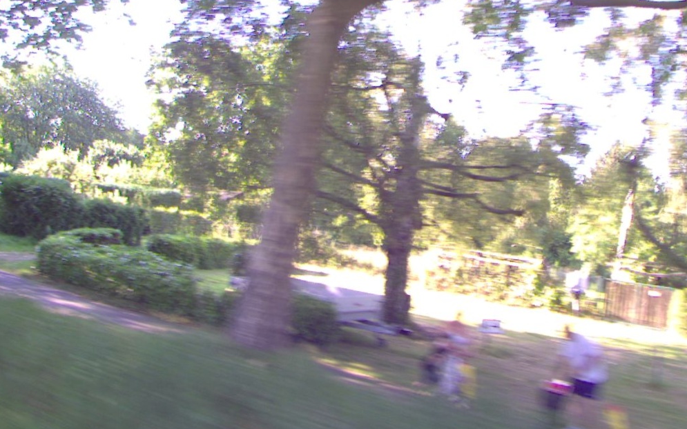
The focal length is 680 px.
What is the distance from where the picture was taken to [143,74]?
49.2 ft

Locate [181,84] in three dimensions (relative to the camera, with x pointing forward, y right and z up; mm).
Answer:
(15323, -3559, 2757)

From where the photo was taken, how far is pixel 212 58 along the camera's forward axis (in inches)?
548

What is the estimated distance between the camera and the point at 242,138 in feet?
49.4

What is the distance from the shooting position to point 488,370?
1337cm

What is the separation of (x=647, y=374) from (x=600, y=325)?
862cm

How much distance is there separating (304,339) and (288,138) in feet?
22.8

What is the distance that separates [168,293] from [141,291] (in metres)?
0.88

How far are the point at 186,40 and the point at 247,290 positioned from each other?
7.11 meters

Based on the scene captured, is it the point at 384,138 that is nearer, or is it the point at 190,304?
the point at 190,304

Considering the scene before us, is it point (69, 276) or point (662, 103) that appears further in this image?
point (69, 276)

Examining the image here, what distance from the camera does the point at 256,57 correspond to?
16.6 meters

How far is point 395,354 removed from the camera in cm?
1412

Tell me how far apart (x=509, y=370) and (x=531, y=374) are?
0.44 meters

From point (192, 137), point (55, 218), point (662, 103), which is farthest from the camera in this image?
point (55, 218)

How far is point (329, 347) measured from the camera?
43.8 ft

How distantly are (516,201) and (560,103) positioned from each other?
4.80 metres

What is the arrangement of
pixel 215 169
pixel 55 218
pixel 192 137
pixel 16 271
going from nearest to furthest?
1. pixel 192 137
2. pixel 215 169
3. pixel 16 271
4. pixel 55 218

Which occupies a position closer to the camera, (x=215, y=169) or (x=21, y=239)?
(x=215, y=169)

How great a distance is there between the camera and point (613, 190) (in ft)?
56.1

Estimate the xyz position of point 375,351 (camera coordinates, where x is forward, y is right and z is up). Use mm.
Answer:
(14121, 673, -2747)

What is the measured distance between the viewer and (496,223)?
61.4 feet

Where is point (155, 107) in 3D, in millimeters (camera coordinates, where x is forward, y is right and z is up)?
(15105, -4077, 2230)
